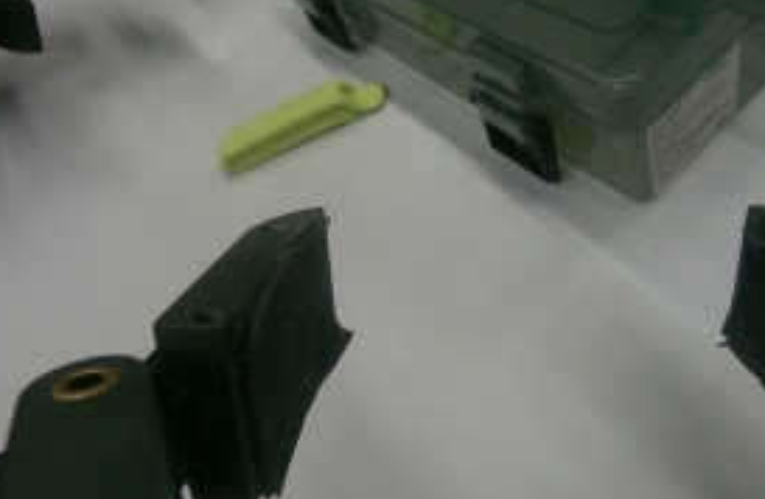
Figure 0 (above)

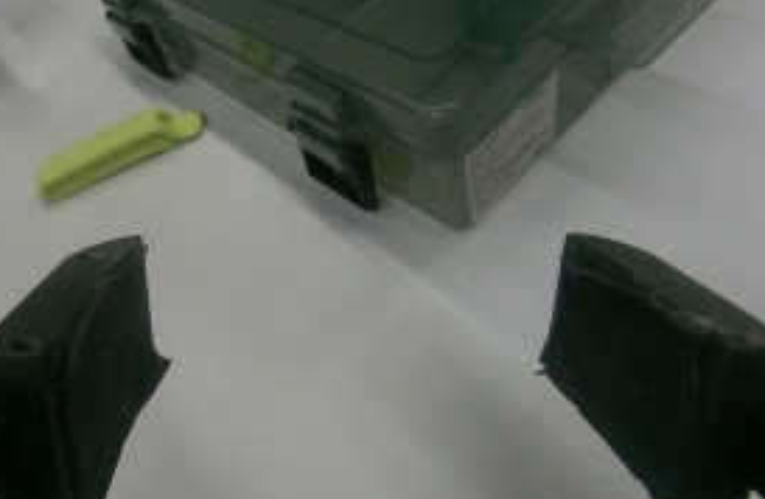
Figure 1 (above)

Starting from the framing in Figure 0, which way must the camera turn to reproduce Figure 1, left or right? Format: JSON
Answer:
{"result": "right"}
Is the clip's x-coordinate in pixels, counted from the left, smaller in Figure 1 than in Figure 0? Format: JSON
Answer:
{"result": "yes"}
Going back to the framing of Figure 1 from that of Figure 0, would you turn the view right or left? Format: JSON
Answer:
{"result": "right"}
